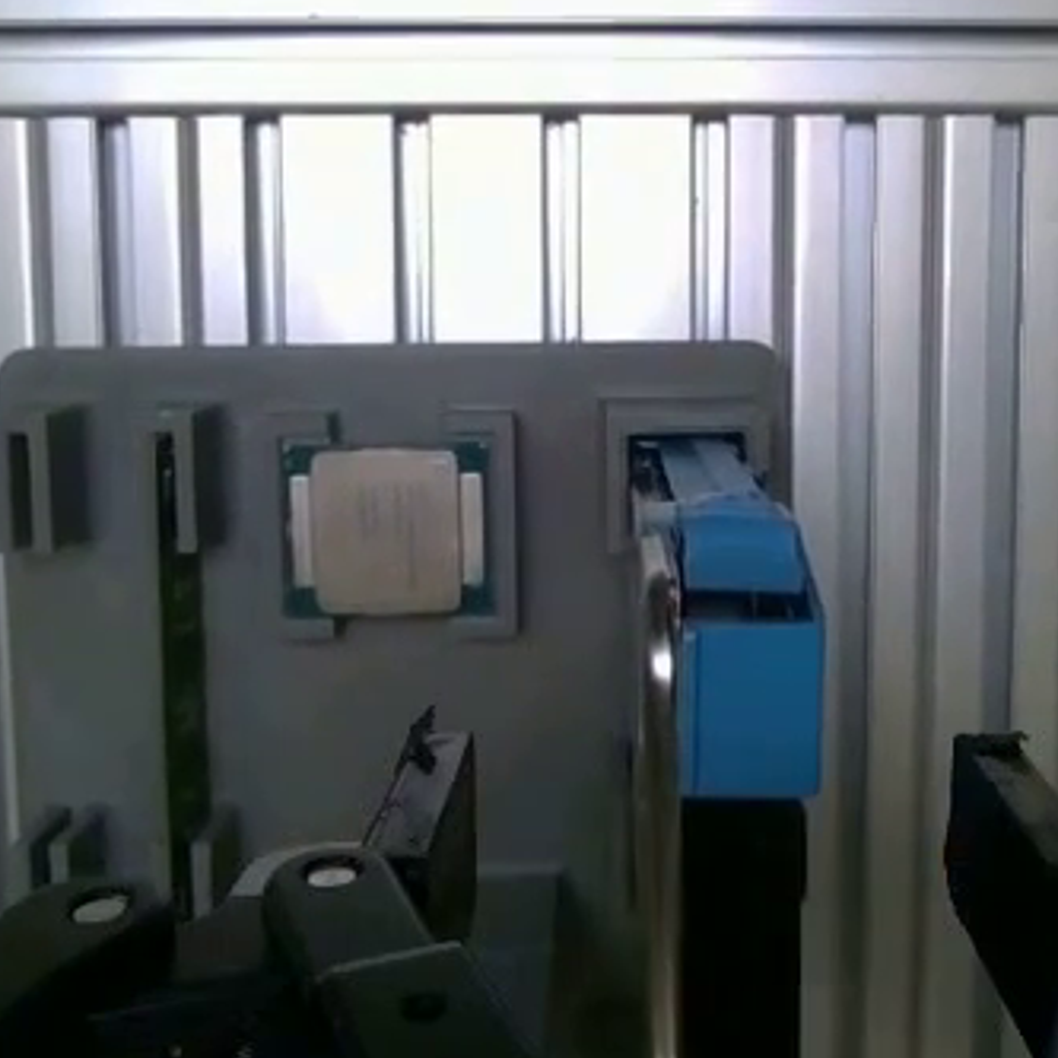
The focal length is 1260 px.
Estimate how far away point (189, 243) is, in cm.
33.4
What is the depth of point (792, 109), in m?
0.34
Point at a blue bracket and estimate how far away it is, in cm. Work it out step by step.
Location: (751, 691)
Edges: (683, 626), (821, 603)
Size in pixels = sqrt((821 - 683)^2 + (626 - 603)^2) = 140 px
Real size ≈ 2.1 cm
Distance from the camera = focal length * real size / size in pixels = 1260 * 2.1 / 140 = 18.9 cm
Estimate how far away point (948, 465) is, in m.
0.34
